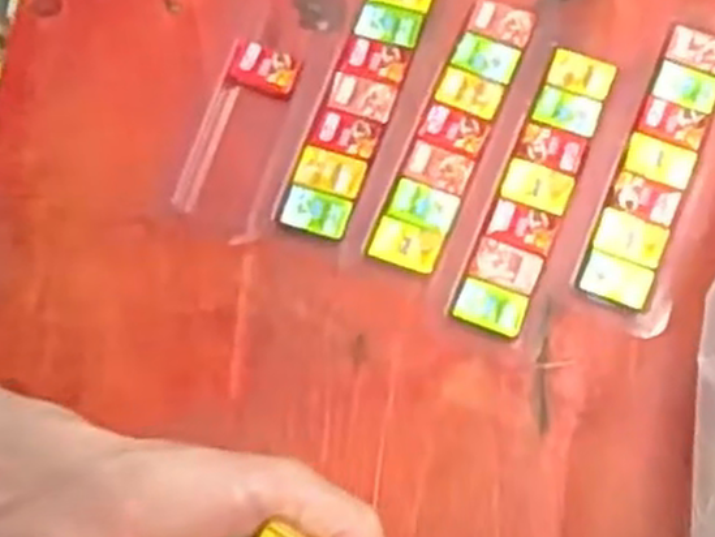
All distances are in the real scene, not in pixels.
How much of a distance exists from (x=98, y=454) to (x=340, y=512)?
74mm

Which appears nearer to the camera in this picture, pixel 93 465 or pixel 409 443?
pixel 93 465

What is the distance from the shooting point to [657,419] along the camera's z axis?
1.149ft

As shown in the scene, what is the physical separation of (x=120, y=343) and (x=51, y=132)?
0.310 ft

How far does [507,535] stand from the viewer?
34.8cm

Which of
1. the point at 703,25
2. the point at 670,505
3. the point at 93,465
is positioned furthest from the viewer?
the point at 703,25

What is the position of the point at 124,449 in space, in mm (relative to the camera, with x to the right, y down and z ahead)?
(-69, 54, 300)

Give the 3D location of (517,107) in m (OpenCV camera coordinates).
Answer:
(0.064, -0.064, 0.382)

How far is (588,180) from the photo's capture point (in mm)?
370

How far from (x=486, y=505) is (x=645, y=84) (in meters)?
0.176

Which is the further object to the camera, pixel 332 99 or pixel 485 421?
pixel 332 99

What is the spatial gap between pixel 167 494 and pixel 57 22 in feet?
0.749

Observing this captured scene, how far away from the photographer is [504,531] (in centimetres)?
34.9

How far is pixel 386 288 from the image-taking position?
14.70 inches

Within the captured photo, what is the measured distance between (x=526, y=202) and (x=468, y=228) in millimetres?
25

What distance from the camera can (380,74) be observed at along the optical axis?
394 millimetres

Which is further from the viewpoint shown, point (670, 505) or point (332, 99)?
point (332, 99)

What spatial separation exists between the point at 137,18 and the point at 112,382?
15.6cm

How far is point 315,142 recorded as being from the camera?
390mm

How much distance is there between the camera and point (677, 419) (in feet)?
1.147

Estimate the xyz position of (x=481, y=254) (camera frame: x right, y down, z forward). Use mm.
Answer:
(47, -5, 368)

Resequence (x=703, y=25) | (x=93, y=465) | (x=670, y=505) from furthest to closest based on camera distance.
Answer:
1. (x=703, y=25)
2. (x=670, y=505)
3. (x=93, y=465)

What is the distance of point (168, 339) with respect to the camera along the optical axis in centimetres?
38.3
